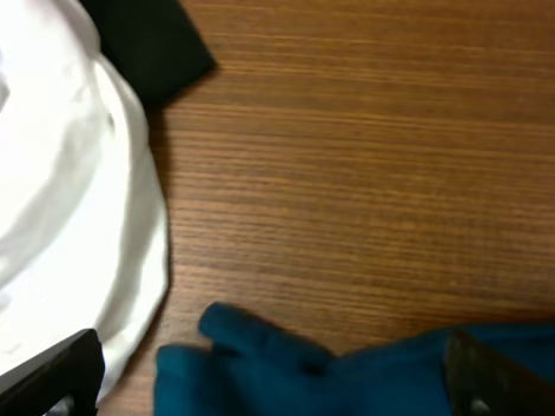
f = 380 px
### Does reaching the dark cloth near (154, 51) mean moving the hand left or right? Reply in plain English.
The dark cloth near (154, 51)? left.

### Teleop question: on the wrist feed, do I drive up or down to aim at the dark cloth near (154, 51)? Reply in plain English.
Move the hand up.

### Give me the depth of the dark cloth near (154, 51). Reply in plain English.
It's 6.8 inches away.

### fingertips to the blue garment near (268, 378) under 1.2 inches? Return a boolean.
false

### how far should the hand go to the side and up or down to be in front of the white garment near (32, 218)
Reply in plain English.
Translate 3.4 inches to the left and 0.4 inches up.

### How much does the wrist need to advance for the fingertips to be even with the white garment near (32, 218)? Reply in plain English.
2.0 inches along the approach axis.

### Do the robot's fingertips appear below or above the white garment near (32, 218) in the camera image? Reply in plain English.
In the camera image, the robot's fingertips are below the white garment near (32, 218).

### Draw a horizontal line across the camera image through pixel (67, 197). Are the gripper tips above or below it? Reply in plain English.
The gripper tips appear below pixel (67, 197) in the camera image.

